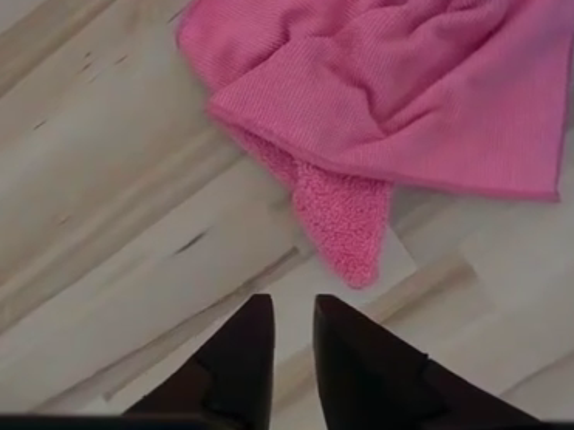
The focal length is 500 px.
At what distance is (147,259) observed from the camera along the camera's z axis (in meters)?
0.291

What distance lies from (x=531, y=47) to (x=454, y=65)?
4.1 cm

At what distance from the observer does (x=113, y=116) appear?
0.281 m

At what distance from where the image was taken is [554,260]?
0.303 meters

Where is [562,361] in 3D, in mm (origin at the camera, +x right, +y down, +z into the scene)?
(165, 88, 309)

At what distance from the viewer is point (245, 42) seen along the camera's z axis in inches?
10.60

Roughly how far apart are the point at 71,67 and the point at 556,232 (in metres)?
0.294

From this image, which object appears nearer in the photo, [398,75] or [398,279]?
[398,75]

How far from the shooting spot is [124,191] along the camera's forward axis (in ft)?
0.938

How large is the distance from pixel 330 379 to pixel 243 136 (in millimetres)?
199

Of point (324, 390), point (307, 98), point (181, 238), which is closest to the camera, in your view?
point (324, 390)

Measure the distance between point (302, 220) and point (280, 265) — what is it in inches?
1.41

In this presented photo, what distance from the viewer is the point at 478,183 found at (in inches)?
11.33

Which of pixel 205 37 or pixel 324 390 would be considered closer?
pixel 324 390

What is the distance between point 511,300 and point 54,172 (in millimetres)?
279

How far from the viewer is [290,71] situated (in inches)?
10.33

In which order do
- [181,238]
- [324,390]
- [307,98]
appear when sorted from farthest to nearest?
[181,238], [307,98], [324,390]

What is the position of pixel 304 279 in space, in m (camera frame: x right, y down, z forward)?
(0.009, 0.038, 0.296)

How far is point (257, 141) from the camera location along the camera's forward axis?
27.2 centimetres

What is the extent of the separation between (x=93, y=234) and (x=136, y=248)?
27mm

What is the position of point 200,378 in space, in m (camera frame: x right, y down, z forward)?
(-0.012, 0.022, 0.066)

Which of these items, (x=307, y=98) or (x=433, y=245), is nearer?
(x=307, y=98)

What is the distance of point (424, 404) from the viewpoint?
6.1 centimetres
